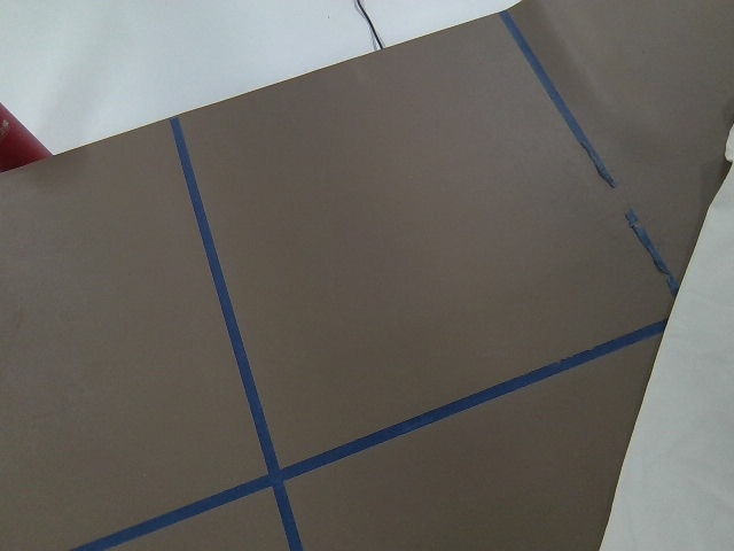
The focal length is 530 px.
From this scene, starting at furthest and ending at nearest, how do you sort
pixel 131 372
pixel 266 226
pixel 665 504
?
1. pixel 266 226
2. pixel 131 372
3. pixel 665 504

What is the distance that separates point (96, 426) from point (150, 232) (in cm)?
19.3

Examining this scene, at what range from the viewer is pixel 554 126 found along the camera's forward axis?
1.865 feet

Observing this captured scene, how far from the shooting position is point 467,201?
54.1 centimetres

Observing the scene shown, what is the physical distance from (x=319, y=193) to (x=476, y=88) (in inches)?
8.37

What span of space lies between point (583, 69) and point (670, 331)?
0.994ft

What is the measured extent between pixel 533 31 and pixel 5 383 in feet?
2.176

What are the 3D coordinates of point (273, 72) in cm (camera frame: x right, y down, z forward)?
(-13.1, -28.6, 74.1)

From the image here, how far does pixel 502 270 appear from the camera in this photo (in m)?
0.514

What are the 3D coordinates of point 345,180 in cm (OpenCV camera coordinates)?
(-2.3, -10.2, 55.6)

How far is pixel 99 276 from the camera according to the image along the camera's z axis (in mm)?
528

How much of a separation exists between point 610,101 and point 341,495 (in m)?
0.487

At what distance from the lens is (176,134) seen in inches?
23.06

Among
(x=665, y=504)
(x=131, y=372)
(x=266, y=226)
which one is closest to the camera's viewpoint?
(x=665, y=504)

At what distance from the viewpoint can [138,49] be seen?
2.500 ft

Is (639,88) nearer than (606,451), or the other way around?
(606,451)

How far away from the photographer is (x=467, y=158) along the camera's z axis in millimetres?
559

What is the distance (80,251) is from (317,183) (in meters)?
0.249

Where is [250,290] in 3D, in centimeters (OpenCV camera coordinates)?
(-11.3, 1.2, 51.6)

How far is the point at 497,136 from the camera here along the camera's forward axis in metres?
0.567

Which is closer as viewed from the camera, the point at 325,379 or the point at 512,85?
the point at 325,379

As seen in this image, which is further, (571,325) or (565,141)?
(565,141)

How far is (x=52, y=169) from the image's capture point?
1.888 feet
